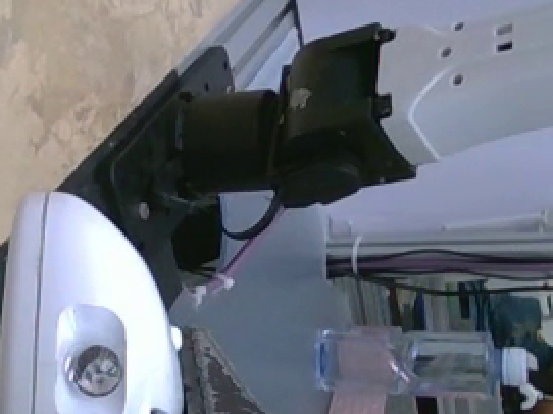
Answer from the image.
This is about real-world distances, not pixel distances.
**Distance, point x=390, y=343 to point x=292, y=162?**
14.9 inches

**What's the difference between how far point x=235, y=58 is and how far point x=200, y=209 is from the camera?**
3.8 inches

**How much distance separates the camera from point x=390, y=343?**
32.8 inches

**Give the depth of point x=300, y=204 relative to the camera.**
20.7 inches

